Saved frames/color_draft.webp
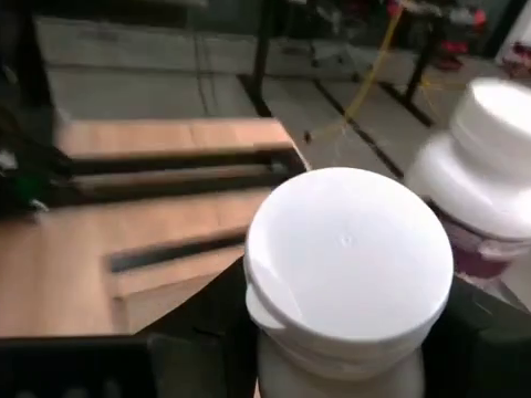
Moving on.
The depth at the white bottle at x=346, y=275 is 0.06 m.
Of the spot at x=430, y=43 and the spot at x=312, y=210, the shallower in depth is the spot at x=312, y=210.
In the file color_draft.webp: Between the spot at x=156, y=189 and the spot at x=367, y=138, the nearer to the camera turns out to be the spot at x=156, y=189.
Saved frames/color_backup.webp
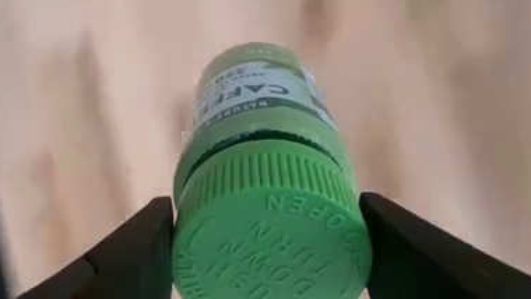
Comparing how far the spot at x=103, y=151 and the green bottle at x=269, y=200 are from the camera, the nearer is the green bottle at x=269, y=200.
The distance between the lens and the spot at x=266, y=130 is 0.10 m.
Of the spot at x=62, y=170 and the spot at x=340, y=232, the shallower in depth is the spot at x=340, y=232.
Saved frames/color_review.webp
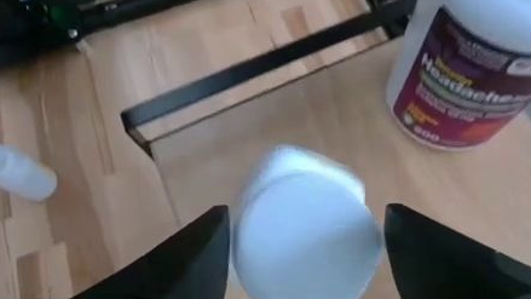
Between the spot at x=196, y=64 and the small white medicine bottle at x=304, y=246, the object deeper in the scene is the spot at x=196, y=64.
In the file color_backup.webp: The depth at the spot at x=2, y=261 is 0.30 m.
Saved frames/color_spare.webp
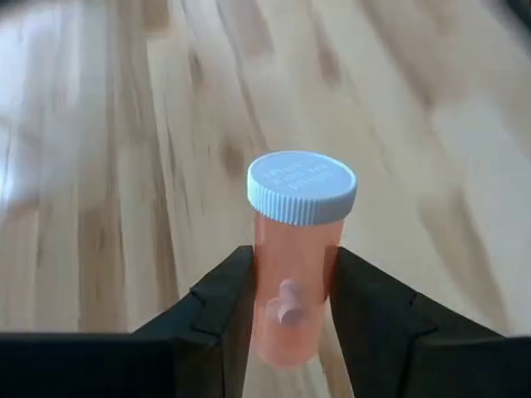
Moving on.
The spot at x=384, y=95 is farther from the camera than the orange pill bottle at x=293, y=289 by 0.20 m.
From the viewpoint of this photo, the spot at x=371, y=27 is 0.33 m away.
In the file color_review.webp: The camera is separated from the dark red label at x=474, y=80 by 0.14 m.
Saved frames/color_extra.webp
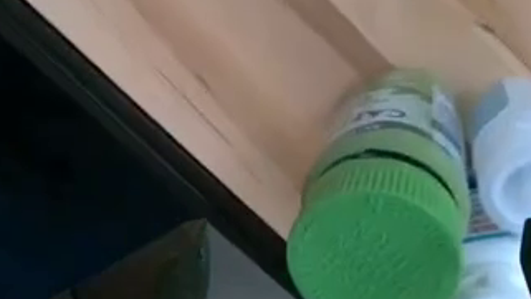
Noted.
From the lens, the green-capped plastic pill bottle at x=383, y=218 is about 0.12 m away.
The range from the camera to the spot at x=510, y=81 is 0.19 m.
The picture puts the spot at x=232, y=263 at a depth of 0.28 m.
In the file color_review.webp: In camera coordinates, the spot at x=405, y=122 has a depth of 0.19 m.
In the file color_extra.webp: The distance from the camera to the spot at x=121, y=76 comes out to 0.25 m.
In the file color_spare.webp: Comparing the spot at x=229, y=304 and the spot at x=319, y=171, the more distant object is the spot at x=319, y=171.
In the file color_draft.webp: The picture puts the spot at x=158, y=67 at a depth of 2.58 m.
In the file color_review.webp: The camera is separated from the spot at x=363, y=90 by 0.21 m.
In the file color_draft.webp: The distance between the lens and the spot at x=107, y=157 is 0.47 m.
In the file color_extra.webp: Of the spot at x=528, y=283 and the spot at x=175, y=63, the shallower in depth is the spot at x=528, y=283.
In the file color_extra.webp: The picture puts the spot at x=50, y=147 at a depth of 0.30 m.
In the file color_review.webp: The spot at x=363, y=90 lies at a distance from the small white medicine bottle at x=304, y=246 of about 0.13 m.
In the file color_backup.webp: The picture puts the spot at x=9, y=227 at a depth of 0.30 m.
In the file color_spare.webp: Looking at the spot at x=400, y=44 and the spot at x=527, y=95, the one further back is the spot at x=400, y=44.
